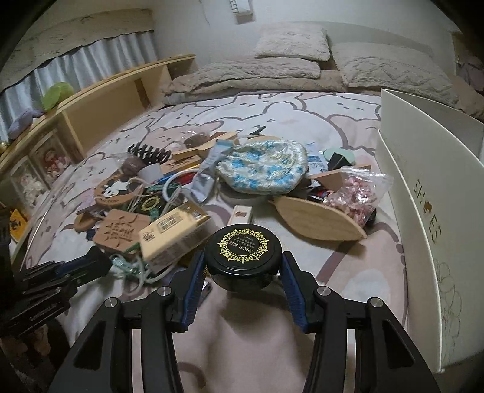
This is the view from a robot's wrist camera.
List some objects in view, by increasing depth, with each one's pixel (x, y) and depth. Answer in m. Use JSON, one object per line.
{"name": "plastic bag of pink beads", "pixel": [362, 190], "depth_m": 0.154}
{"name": "yellow rectangular box", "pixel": [180, 230], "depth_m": 0.157}
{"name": "wooden leaf-shaped tray", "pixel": [310, 219], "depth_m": 0.163}
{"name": "small white box", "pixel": [240, 214], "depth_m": 0.189}
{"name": "blue floral fabric pouch", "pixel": [274, 167], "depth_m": 0.202}
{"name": "brown wooden coaster", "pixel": [119, 231], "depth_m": 0.204}
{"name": "panda wooden disc", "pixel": [116, 191], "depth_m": 0.265}
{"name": "black spiral hair clip", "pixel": [149, 155], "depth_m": 0.327}

